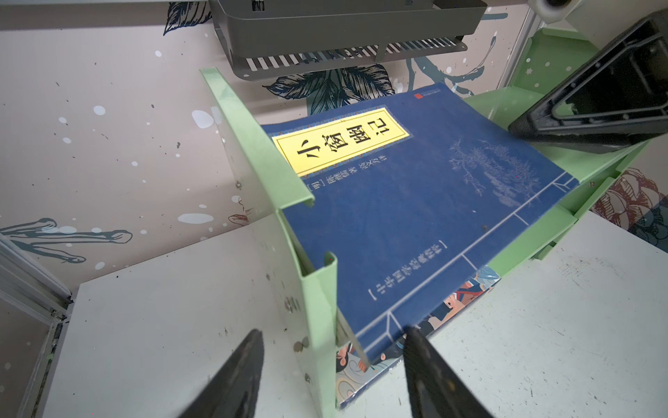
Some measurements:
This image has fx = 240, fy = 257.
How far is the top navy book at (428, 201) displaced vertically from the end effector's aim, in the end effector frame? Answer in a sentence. In the wrist view, the vertical jog that puts the tool tip in line with the top navy book is 2.9 centimeters up.
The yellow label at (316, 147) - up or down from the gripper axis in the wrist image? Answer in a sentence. In the wrist camera image, pointing straight at the yellow label requires the gripper to move up.
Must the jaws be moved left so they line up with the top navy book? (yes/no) No.
